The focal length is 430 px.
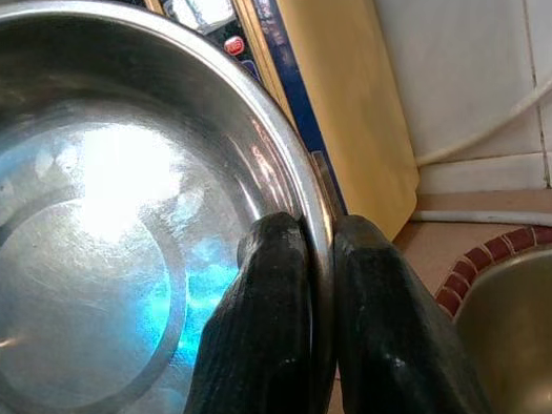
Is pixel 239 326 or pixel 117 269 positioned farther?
pixel 117 269

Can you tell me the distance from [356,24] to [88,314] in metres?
0.292

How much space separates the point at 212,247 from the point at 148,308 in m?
0.026

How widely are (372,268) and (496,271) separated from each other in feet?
0.960

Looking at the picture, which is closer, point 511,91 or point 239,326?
point 239,326

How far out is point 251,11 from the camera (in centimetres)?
29.1

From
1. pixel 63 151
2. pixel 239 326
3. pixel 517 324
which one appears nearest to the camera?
pixel 239 326

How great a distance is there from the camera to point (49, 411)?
0.125 metres

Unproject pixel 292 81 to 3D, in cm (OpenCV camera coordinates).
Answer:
(1.2, -8.8, 29.7)

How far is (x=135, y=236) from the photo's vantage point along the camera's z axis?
129mm

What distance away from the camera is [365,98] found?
12.89 inches

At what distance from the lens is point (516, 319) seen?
0.321 meters

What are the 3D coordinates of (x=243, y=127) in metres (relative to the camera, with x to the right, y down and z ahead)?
(-0.008, -0.020, 0.108)

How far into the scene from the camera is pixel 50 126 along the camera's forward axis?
0.138 metres

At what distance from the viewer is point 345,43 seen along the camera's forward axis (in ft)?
1.024

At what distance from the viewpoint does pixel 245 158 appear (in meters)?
0.115

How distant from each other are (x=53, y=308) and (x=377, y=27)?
1.123ft

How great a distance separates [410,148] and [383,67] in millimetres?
87

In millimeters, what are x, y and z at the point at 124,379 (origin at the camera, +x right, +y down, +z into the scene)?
(-43, 50, 121)

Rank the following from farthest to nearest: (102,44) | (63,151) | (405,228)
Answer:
(405,228)
(63,151)
(102,44)

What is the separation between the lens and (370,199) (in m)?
0.328

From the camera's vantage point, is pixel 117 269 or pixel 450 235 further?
pixel 450 235

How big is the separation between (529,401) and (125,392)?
339 mm
